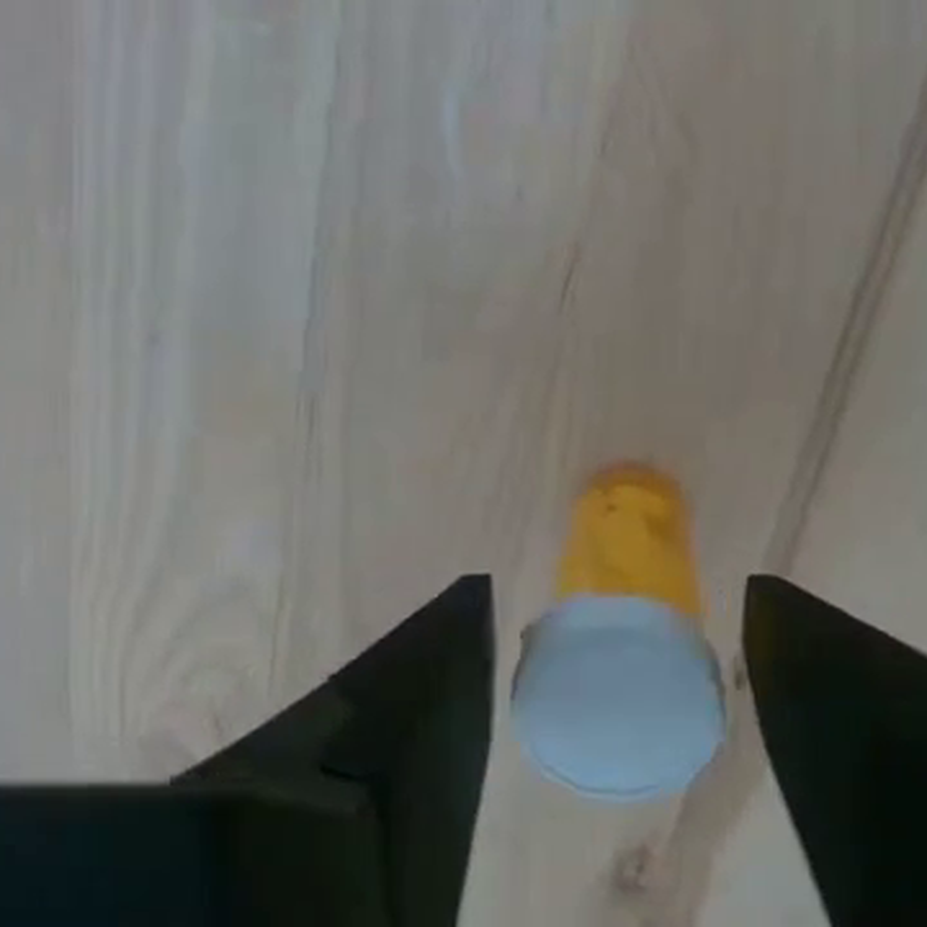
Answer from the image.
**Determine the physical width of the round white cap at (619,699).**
Roughly 1.0 in

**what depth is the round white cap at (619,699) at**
Roughly 4.1 in

